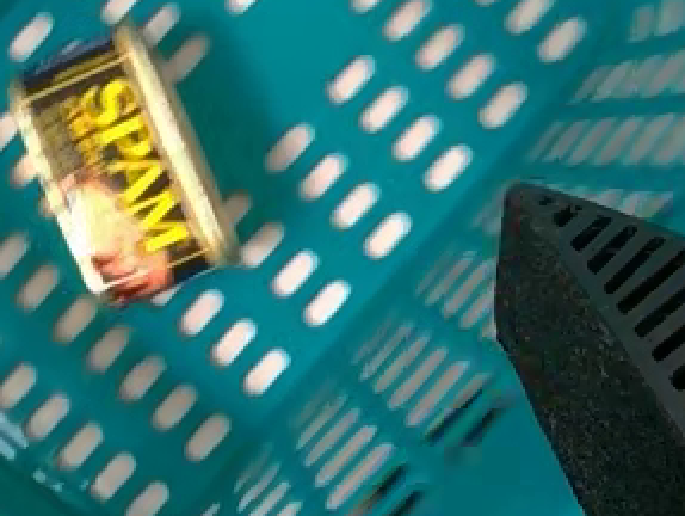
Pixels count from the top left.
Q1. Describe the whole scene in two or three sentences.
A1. A can with yellow lettering on its label lies in a teal plastic basket full of oblong holes. A dark, slotted gripper finger reaches in from the right side of the view.

Q2. Guess how far the can seen at x=127, y=161 is from the lens. I need it in centimeters. Return JSON.
A2. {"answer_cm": 32}

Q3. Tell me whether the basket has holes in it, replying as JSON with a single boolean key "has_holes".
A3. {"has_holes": true}

Q4. Is point x=648, y=321 further back in the scene than the teal basket seen at x=423, y=361? Return JSON.
A4. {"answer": false}

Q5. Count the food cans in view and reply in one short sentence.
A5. There is one food can.

